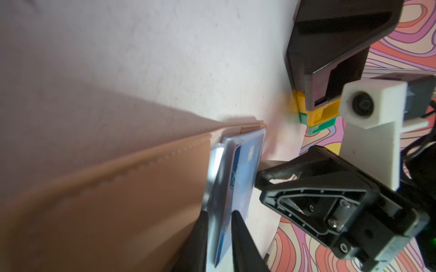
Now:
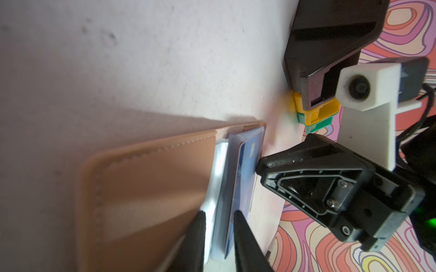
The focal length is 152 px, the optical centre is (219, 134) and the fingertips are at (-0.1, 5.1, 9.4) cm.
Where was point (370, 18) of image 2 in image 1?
[386, 8]
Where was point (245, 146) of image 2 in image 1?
[241, 149]
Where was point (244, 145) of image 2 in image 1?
[240, 148]
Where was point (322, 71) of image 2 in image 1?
[328, 68]
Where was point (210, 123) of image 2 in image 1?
[198, 123]
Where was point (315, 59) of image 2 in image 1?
[321, 55]
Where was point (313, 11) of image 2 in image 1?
[320, 1]
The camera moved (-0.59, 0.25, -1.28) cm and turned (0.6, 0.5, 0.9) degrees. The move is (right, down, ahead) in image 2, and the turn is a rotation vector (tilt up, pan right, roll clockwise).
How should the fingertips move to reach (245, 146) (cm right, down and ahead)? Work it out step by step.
In image 1: (241, 149)
Lens distortion: small
With the camera's turn undone = (241, 149) rotated by (-0.6, -0.5, -0.9) degrees = (240, 150)
Disparity in x = 240 - 245 = -5 px, too small to triangulate
Depth by eye ≈ 11.0 cm
Right of the camera = (x - centre x) * depth / focal length = (245 - 219) * 11.0 / 152 = 1.9 cm
Down from the camera = (y - centre y) * depth / focal length = (146 - 134) * 11.0 / 152 = 0.9 cm
From the fingertips = (right, down, depth) - fingertips = (1.9, 0.9, 11.0) - (-0.1, 5.1, 9.4) = (2.0, -4.2, 1.6) cm
Between the fingers? no
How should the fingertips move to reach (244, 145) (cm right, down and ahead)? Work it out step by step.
In image 1: (240, 148)
Lens distortion: small
With the camera's turn undone = (240, 148) rotated by (-0.6, -0.5, -0.9) degrees = (239, 149)
Disparity in x = 239 - 244 = -5 px, too small to triangulate
Depth by eye ≈ 10.9 cm
Right of the camera = (x - centre x) * depth / focal length = (244 - 219) * 10.9 / 152 = 1.8 cm
Down from the camera = (y - centre y) * depth / focal length = (145 - 134) * 10.9 / 152 = 0.8 cm
From the fingertips = (right, down, depth) - fingertips = (1.8, 0.8, 10.9) - (-0.1, 5.1, 9.4) = (1.9, -4.3, 1.5) cm
Between the fingers? no
